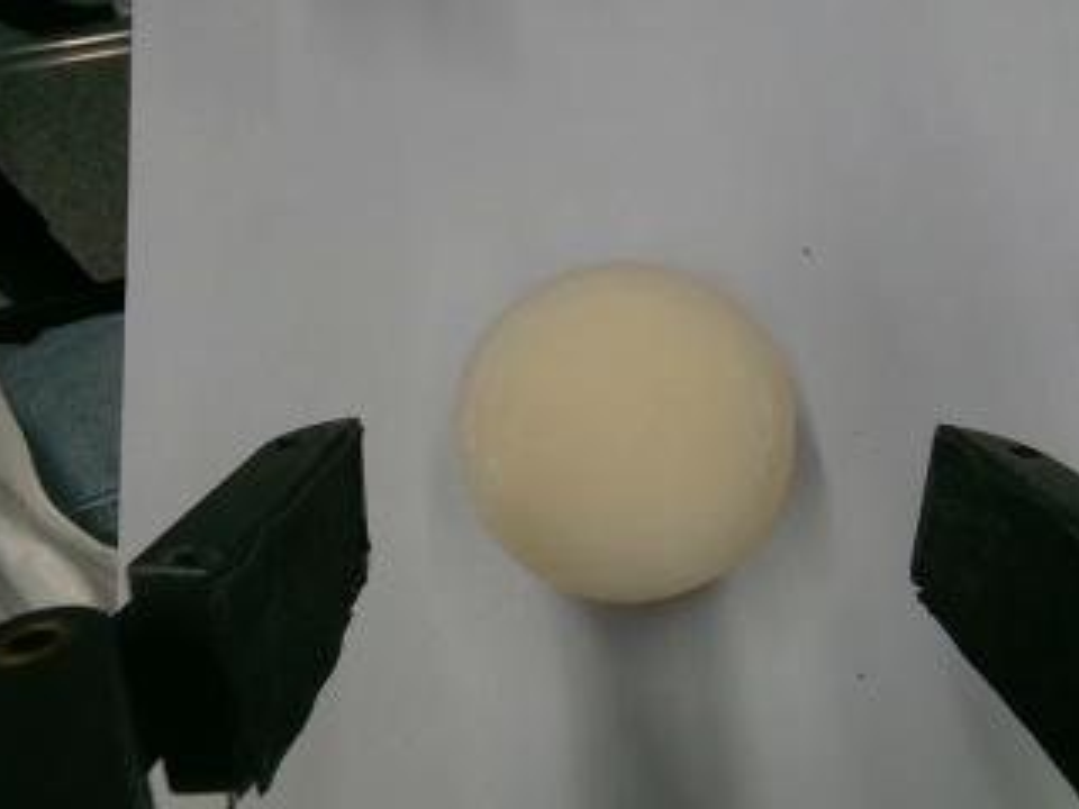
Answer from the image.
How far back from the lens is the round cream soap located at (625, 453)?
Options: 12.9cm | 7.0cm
12.9cm
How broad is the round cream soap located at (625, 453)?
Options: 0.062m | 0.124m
0.062m
